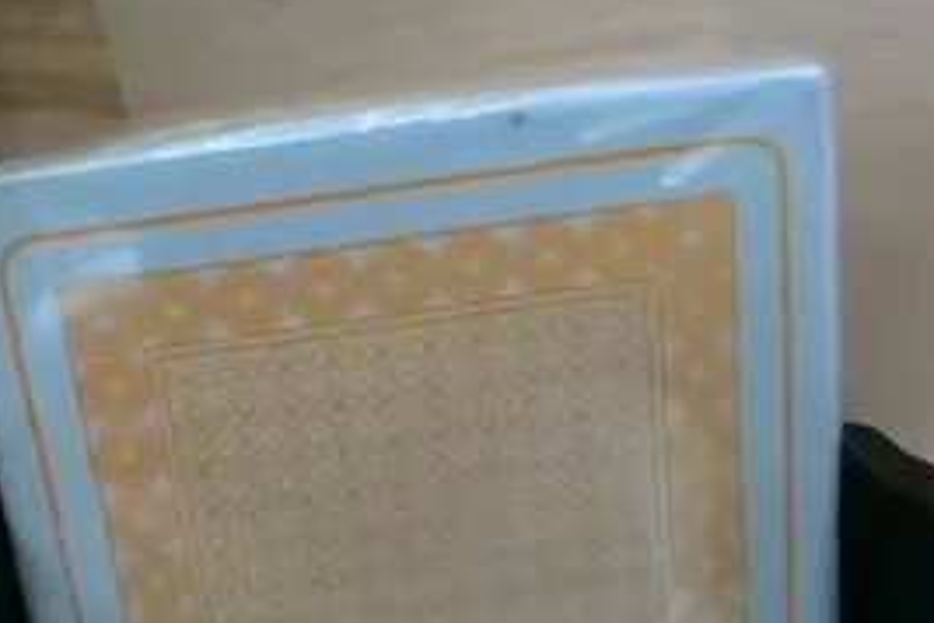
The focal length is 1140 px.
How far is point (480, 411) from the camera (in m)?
0.086
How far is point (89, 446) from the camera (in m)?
0.085
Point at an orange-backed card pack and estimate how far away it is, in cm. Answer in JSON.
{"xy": [407, 365], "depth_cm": 8.5}
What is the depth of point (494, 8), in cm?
9.1
